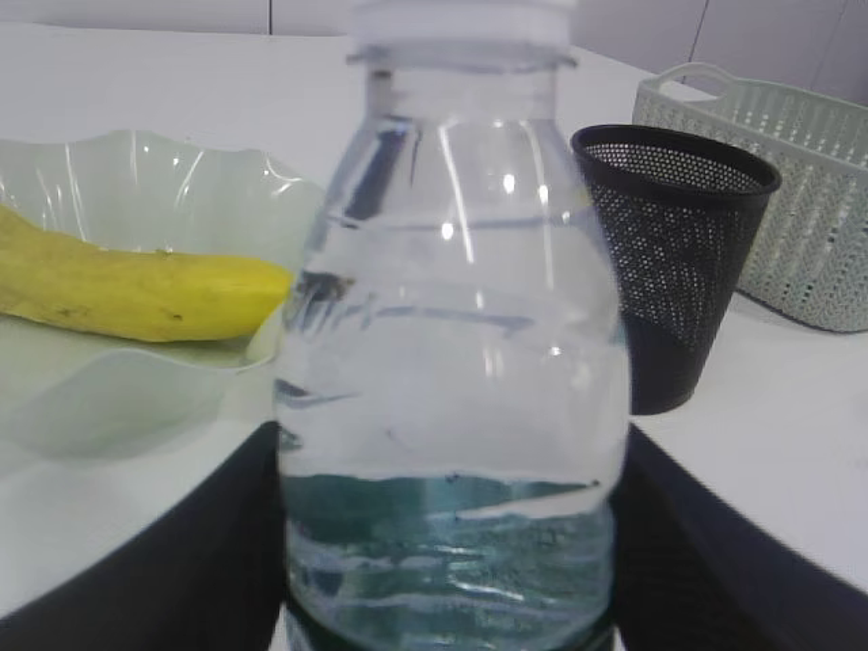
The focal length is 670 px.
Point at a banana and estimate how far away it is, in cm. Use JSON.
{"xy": [61, 281], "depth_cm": 27.7}
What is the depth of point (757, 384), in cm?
32.1
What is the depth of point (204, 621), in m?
0.079
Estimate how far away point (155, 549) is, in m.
0.080
